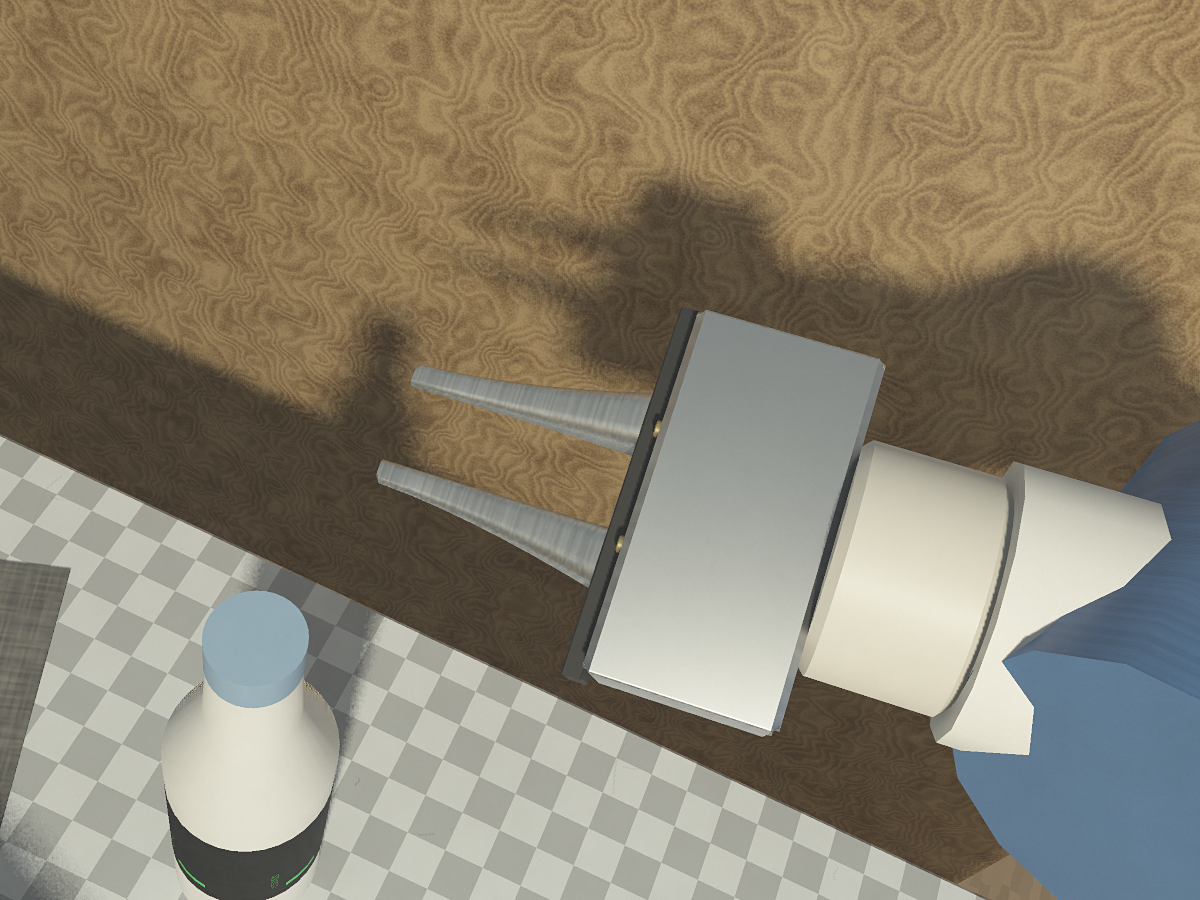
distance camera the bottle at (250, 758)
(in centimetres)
41.7
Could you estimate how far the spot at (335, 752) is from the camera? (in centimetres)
45.7
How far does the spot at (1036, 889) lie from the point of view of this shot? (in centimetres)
144.1
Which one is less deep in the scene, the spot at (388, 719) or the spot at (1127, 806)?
spot at (1127, 806)
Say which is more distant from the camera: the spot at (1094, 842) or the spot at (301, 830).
spot at (301, 830)
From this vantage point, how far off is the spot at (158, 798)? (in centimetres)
57.2
